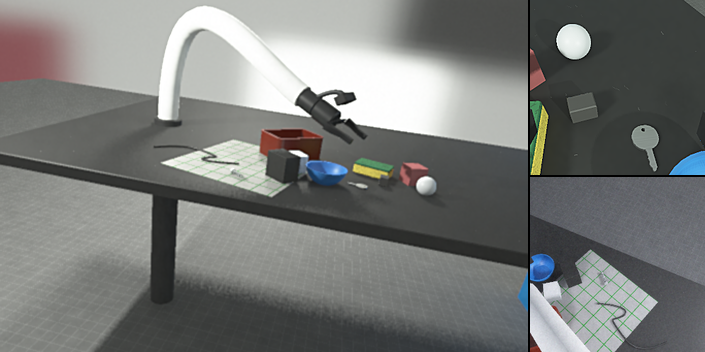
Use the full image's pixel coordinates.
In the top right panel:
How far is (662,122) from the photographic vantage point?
201mm

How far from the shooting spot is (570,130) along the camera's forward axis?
19.3 cm

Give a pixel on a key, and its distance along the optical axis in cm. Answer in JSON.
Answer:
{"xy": [646, 142], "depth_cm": 18.3}

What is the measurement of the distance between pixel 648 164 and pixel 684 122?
6.1 cm

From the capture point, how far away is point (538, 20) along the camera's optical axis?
0.322m

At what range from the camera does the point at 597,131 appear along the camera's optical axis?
0.193m

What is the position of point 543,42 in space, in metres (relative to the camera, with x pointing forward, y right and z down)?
(0.287, -0.107, -0.065)

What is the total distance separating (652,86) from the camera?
234 millimetres

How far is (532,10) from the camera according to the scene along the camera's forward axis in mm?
343

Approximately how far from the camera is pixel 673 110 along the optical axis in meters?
0.211

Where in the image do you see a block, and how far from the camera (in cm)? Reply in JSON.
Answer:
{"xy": [582, 107], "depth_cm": 18.6}

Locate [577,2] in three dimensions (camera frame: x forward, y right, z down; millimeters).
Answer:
(361, -72, -151)

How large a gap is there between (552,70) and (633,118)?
0.123 meters

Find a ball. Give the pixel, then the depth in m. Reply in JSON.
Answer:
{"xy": [573, 41], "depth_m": 0.232}

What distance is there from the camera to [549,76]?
0.796 ft
